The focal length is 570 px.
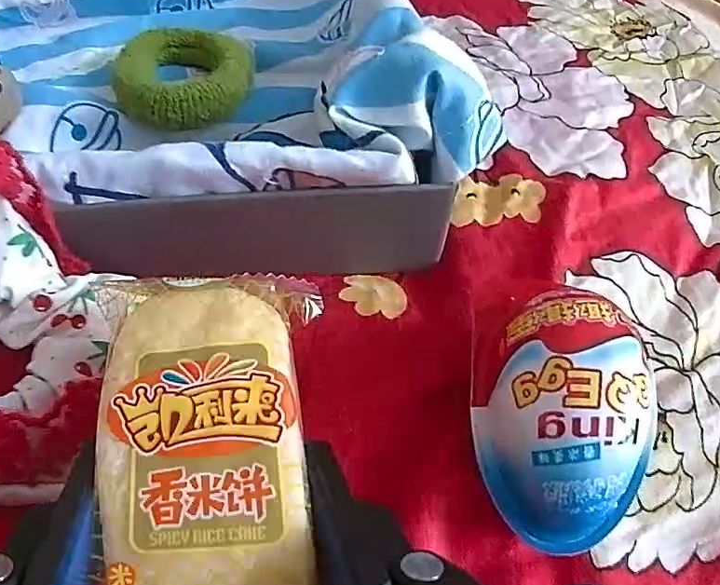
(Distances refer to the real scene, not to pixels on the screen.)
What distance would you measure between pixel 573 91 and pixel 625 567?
22.1 centimetres

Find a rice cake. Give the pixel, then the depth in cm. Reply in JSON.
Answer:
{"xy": [206, 481], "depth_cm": 9.4}

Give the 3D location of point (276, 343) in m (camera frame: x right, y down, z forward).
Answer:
(-0.017, 0.010, 0.114)

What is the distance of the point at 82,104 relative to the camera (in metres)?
0.22

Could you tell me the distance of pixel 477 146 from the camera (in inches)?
6.52

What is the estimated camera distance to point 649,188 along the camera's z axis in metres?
0.22

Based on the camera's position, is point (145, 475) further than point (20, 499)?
No

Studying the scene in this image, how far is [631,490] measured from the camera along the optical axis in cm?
12.8

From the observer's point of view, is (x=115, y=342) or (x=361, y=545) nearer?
(x=361, y=545)

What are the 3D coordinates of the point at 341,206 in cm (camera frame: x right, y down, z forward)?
(-0.5, -2.5, 16.8)

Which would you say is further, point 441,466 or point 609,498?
point 441,466

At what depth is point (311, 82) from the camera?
0.815ft

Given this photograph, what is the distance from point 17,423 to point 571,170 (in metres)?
0.22

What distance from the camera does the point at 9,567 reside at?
65 millimetres

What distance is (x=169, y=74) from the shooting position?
0.25m

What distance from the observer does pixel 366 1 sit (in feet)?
0.73

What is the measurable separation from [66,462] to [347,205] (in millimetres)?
106

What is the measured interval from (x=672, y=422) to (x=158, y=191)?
0.17 meters
